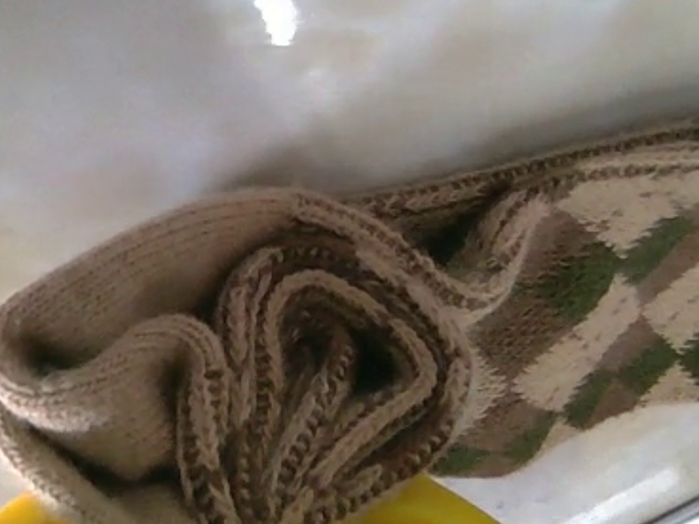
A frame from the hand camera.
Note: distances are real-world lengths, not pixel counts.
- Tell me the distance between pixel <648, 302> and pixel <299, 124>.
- 7.1 centimeters
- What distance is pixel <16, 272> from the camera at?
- 7.8 centimeters
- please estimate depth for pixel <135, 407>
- 7.2 centimeters
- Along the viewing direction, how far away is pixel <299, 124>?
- 7.9 centimeters
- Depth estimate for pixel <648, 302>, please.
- 12.4 centimeters
